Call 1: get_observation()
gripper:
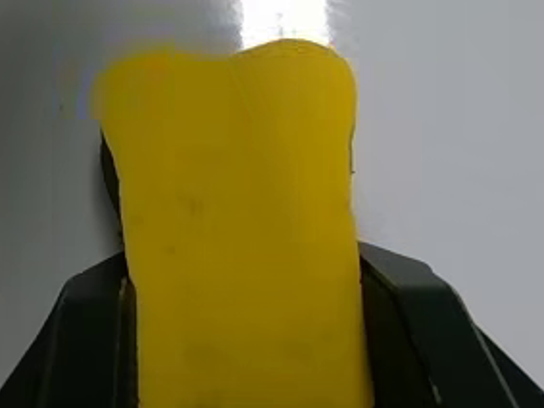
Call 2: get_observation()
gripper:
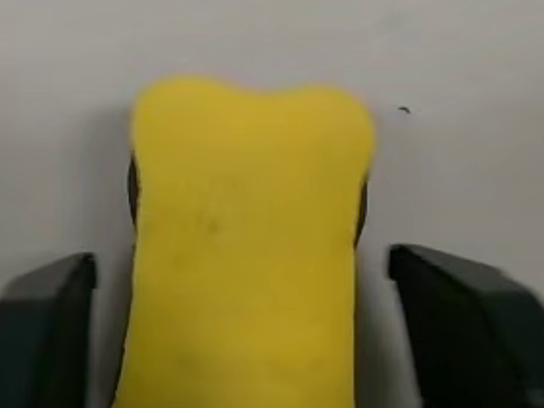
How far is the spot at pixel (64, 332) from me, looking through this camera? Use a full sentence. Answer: The estimated depth of the spot at pixel (64, 332) from the camera is 3.0 inches.
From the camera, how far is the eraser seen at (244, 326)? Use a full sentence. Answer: In camera coordinates, the eraser seen at (244, 326) has a depth of 3.7 inches.
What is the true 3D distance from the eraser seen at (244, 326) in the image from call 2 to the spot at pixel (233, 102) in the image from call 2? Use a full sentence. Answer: From the eraser seen at (244, 326) in the image from call 2 to the spot at pixel (233, 102) in the image from call 2 it is 1.2 inches.
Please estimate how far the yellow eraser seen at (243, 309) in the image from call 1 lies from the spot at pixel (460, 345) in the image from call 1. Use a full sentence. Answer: In the real scene, the yellow eraser seen at (243, 309) in the image from call 1 and the spot at pixel (460, 345) in the image from call 1 are separated by 0.9 inches, point to point.
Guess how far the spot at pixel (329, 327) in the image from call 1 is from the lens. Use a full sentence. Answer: The spot at pixel (329, 327) in the image from call 1 appears at a camera distance of 3.3 inches.
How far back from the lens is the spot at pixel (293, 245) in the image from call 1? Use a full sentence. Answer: The spot at pixel (293, 245) in the image from call 1 appears at a camera distance of 3.5 inches.
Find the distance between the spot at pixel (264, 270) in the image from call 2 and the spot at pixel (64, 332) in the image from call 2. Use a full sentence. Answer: As the crow flies, the spot at pixel (264, 270) in the image from call 2 to the spot at pixel (64, 332) in the image from call 2 is 1.1 inches.
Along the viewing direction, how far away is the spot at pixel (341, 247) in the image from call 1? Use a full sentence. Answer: The depth at the spot at pixel (341, 247) in the image from call 1 is 3.5 inches.
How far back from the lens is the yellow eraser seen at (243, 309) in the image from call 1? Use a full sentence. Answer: The distance from the camera to the yellow eraser seen at (243, 309) in the image from call 1 comes out to 3.3 inches.
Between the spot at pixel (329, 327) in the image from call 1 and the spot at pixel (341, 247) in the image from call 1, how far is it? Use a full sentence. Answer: The spot at pixel (329, 327) in the image from call 1 lies at a distance from the spot at pixel (341, 247) in the image from call 1 of about 0.4 inches.
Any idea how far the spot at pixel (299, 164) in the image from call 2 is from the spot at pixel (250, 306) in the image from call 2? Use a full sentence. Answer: The spot at pixel (299, 164) in the image from call 2 and the spot at pixel (250, 306) in the image from call 2 sit about 0.8 inches from each other.
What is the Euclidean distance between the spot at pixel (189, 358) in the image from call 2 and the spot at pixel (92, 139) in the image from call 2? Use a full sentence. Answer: Measured point to point, the spot at pixel (189, 358) in the image from call 2 and the spot at pixel (92, 139) in the image from call 2 are 1.6 inches apart.
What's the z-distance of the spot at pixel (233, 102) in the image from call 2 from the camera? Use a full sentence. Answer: From the look of it, the spot at pixel (233, 102) in the image from call 2 is 4.1 inches from the camera.
